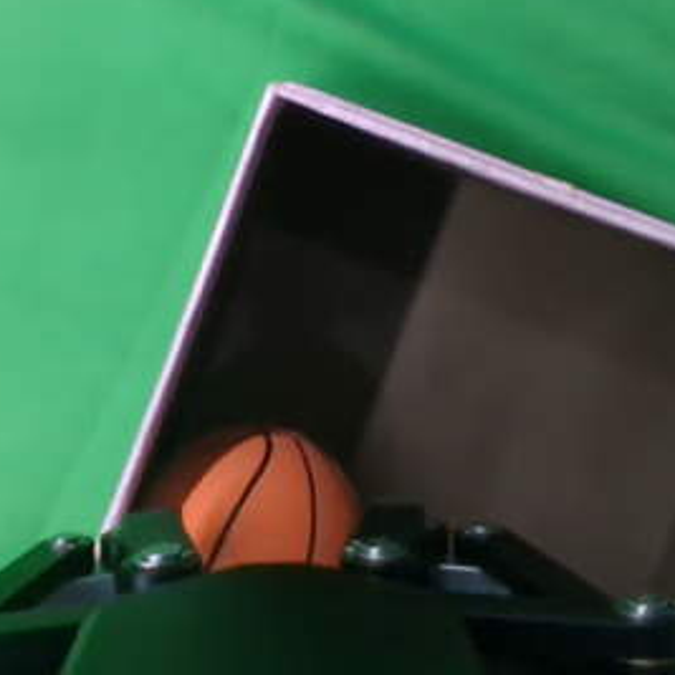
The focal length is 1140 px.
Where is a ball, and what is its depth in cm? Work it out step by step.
Location: (264, 494)
Opposite edges: (147, 502), (355, 497)
Span in pixels = sqrt((355 - 147)^2 + (502 - 497)^2) = 208 px
Real span: about 5.1 cm
Distance = focal length * real span / span in pixels = 1140 * 5.1 / 208 = 28.0 cm
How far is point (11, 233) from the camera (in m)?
0.334
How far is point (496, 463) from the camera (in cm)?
32.5
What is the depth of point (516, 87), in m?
0.329
